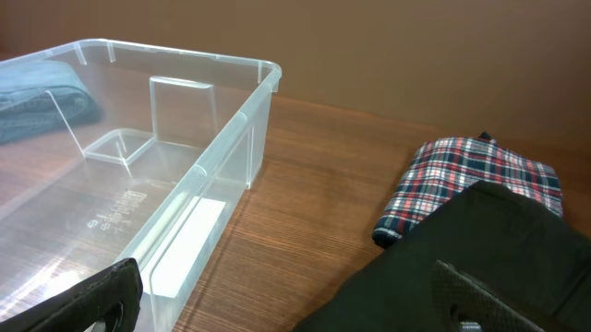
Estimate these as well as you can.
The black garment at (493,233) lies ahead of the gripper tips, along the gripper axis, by 5 in.
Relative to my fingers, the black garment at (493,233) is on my right.
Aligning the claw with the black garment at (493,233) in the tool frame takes 6 in right and 3 in down.
